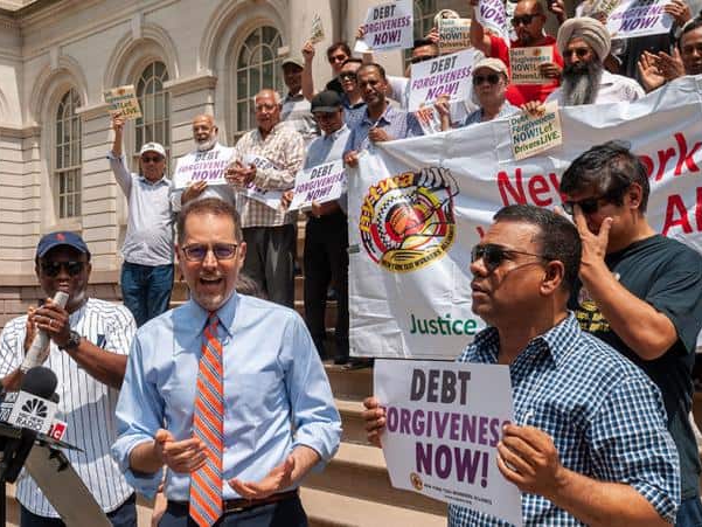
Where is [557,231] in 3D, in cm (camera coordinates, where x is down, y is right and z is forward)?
(-7, 49, 190)

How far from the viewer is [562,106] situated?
193 inches

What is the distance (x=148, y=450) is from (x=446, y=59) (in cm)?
536

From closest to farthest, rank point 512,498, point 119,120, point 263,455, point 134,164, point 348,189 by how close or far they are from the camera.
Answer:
point 512,498, point 263,455, point 348,189, point 119,120, point 134,164

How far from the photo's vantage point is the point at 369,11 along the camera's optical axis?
25.1 ft

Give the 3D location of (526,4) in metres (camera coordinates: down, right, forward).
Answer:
(-2.00, 1.35, 6.17)

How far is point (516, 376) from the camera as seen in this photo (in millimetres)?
1825

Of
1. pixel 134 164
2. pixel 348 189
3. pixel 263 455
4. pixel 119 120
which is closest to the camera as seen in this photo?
pixel 263 455

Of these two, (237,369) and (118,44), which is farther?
(118,44)

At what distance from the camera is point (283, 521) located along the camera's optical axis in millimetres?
2276

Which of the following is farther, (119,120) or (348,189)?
(119,120)

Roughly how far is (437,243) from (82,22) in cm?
1611

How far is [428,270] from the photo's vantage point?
5.35 metres

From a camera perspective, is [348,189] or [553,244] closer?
[553,244]

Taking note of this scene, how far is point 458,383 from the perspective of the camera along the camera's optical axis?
1814 millimetres

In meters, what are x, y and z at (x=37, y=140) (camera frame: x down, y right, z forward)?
(-3.13, -7.99, 20.38)

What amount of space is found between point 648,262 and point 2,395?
6.23 feet

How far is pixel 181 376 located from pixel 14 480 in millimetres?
538

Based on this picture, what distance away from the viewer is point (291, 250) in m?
6.87

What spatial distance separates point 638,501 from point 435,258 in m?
3.79

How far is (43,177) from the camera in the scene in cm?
2035

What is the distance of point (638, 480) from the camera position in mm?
1615

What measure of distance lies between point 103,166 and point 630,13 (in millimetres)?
14479
